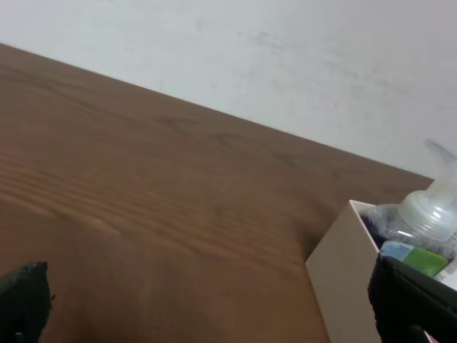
> Along the line the hand is pointing, how far ahead of the fingertips does the bottle at (411, 227) lie?
A. 146mm
B. 103mm
A. 146mm
> With respect to the gripper, is the bottle at (411, 227) located on the left or on the right?
A. left
B. right
B. right
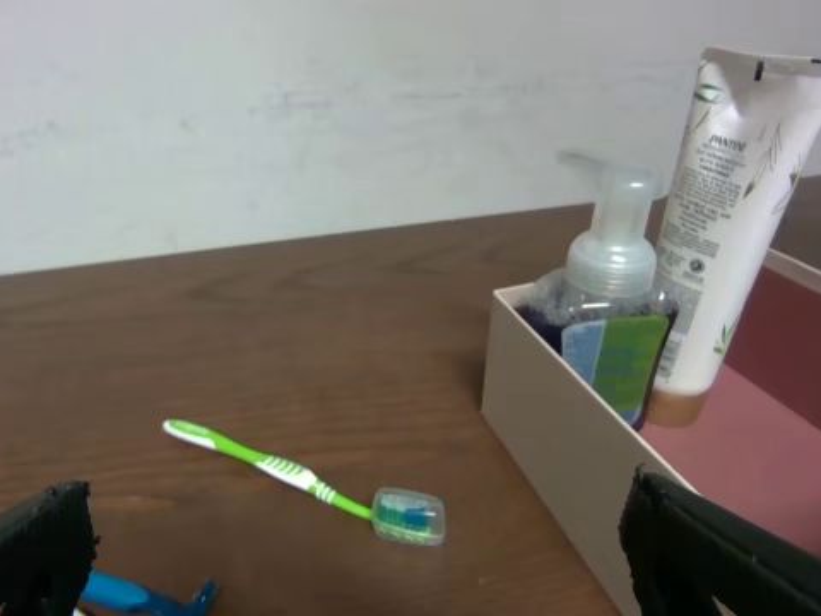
> Along the line the hand is pointing, how far ahead of the fingertips does the white tube lie?
A. 200mm
B. 425mm
A. 200mm
> With respect to the gripper, is the white tube located on the left or on the right?
A. left
B. right
B. right
